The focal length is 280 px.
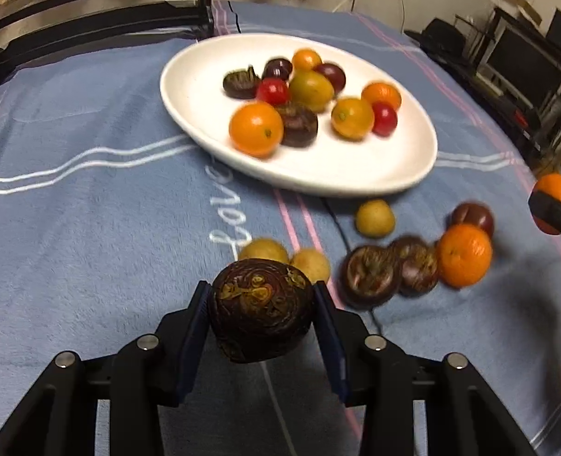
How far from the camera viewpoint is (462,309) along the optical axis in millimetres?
170

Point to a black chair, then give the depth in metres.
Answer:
(88, 17), 0.225 metres

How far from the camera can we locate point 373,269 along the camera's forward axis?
0.147 meters

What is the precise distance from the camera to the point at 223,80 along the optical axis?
0.750 feet

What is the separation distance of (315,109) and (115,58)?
268mm

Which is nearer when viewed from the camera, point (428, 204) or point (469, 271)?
point (469, 271)

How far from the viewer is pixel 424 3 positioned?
0.885 m

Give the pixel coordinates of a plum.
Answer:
(472, 215)

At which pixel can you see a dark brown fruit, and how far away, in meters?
(261,310), 0.096 meters

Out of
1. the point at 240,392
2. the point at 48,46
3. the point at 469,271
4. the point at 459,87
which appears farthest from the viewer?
the point at 459,87

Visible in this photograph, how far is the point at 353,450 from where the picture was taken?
111mm

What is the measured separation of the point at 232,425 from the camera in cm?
11.1

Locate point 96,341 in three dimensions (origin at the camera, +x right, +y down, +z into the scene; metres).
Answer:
(-0.095, 0.061, 0.116)

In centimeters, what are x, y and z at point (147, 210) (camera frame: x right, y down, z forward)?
(-8.3, -1.1, 16.4)

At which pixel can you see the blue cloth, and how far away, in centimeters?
(79, 248), 14.0 centimeters

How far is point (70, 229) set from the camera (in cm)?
14.4

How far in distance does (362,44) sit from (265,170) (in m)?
0.434

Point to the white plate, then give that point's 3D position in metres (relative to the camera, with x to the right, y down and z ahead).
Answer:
[356,174], at (0.060, -0.042, 0.214)

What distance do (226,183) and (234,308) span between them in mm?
111

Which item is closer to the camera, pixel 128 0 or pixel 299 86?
pixel 299 86

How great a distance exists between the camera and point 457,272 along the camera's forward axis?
0.161 m

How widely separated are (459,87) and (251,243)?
50.4 cm
